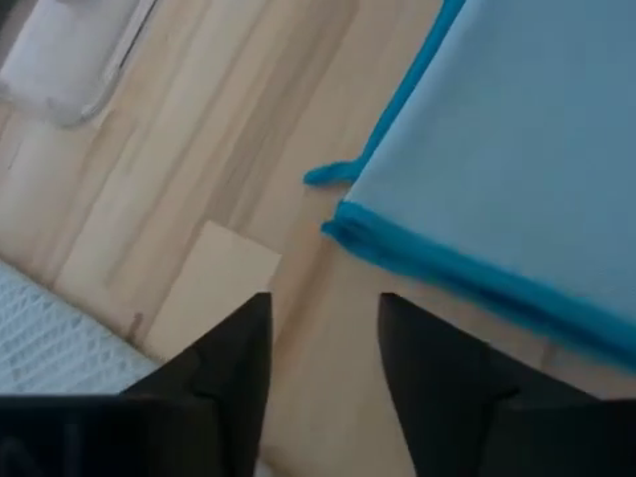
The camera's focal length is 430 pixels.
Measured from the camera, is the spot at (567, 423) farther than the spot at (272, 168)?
No.

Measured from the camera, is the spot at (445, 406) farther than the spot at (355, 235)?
No.

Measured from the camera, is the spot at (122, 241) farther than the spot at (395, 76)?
Yes.

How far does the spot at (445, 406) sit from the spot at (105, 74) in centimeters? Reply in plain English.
The straight-line distance between the spot at (105, 74) and the spot at (445, 406) is 24.2 centimeters.

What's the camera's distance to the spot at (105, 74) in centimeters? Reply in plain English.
The image puts the spot at (105, 74) at a depth of 23.0 centimeters.

